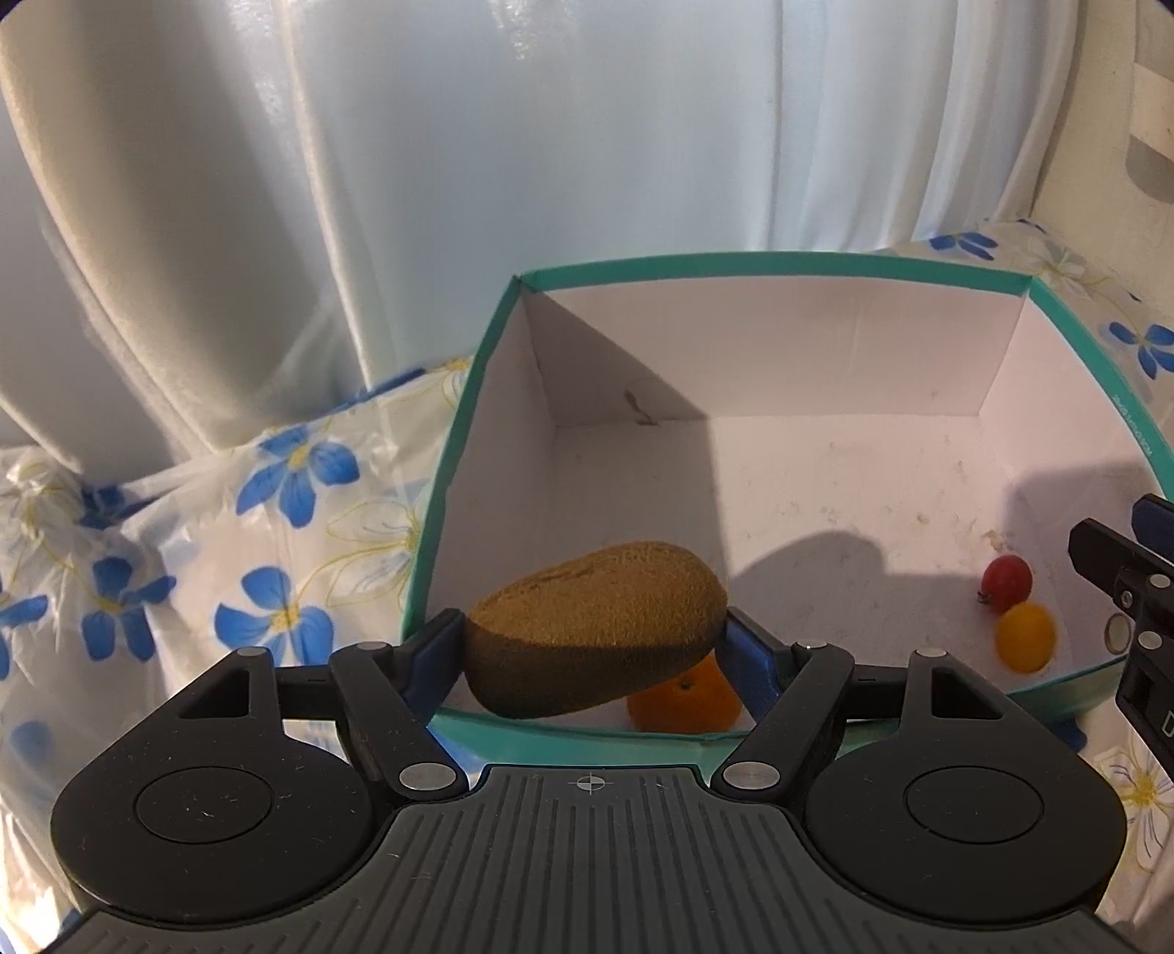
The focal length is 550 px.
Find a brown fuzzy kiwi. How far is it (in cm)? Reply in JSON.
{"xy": [609, 624], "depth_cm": 12.1}
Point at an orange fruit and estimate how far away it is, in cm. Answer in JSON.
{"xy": [1025, 630], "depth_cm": 18.1}
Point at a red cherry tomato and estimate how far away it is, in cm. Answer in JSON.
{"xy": [1004, 588], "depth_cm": 19.8}
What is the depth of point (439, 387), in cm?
35.0
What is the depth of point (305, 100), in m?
0.191
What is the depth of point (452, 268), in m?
0.315
